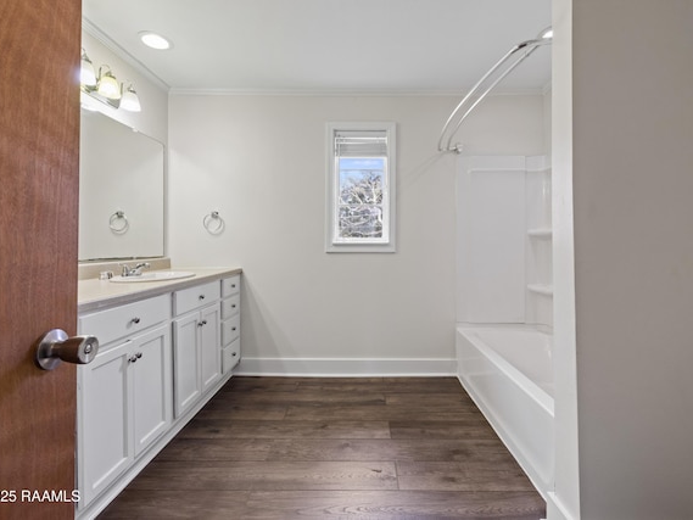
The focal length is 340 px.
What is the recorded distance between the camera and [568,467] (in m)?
0.99

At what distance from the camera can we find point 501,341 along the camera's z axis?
2564mm

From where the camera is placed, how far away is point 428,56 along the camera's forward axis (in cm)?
222

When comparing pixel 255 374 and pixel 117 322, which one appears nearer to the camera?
pixel 117 322

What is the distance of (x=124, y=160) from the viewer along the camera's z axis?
232 cm

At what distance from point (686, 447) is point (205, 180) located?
10.0ft

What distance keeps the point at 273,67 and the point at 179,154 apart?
1.04 meters

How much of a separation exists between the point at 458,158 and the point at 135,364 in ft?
8.32

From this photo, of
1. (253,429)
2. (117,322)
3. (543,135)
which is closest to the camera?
(117,322)

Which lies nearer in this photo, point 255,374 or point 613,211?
point 613,211

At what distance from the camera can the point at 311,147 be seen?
274cm

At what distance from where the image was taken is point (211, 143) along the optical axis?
2774mm

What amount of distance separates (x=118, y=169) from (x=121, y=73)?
0.64 meters

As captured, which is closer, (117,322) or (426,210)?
(117,322)

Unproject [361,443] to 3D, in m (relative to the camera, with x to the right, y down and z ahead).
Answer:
(0.08, 0.98, 1.79)

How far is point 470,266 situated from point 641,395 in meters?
1.82

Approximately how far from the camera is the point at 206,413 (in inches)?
85.0

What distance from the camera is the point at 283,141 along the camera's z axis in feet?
9.02

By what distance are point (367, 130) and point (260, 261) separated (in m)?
1.38

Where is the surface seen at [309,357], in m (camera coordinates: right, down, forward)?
(-0.29, 0.80, 2.76)

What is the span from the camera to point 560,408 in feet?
3.33

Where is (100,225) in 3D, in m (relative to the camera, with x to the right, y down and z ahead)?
(-1.51, -0.21, 2.13)

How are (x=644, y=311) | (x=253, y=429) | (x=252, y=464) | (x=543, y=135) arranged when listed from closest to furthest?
(x=644, y=311), (x=252, y=464), (x=253, y=429), (x=543, y=135)
